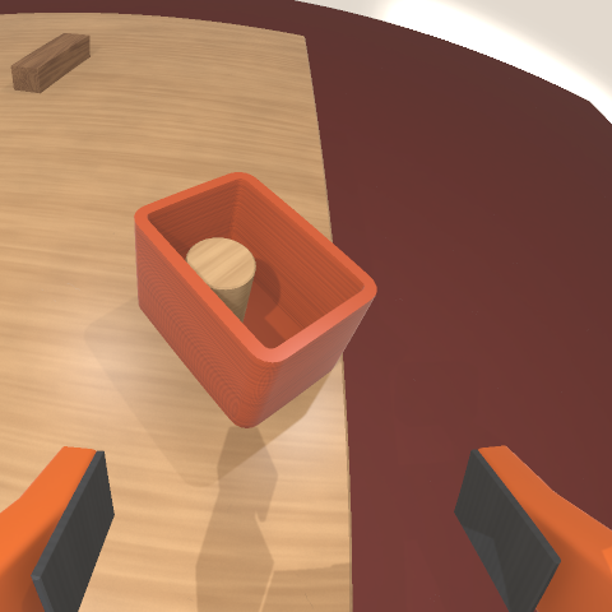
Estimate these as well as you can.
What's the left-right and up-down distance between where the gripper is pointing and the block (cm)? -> 20.3 centimetres to the left, 19.6 centimetres up
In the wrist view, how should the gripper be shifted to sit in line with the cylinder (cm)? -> 2.0 centimetres to the left, 2.8 centimetres up
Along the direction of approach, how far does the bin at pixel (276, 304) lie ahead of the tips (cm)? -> approx. 17.1 centimetres
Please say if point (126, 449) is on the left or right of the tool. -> left
